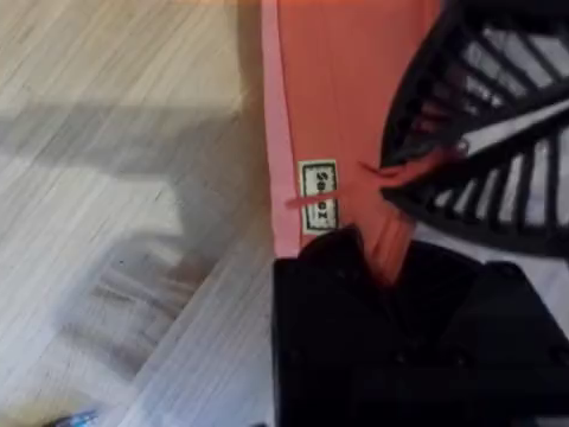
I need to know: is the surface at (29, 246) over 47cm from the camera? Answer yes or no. no
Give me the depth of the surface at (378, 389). 10.8cm
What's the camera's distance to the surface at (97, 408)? 22.4cm
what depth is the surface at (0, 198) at 20.5cm
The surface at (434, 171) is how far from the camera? 15.0cm
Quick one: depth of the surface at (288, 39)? 19.6cm
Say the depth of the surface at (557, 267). 31.4cm
